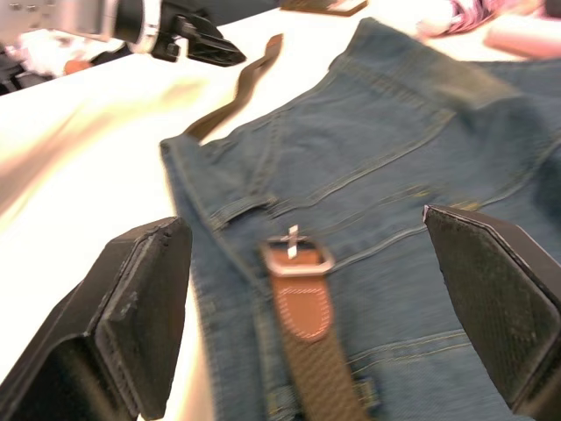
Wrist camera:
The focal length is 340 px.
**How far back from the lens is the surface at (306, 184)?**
Along the camera's viewing axis, the surface at (306, 184) is 11.3 in out.

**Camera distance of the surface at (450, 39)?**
The camera is separated from the surface at (450, 39) by 18.5 in.

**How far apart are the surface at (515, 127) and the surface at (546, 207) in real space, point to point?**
The surface at (546, 207) lies at a distance from the surface at (515, 127) of about 3.1 in.

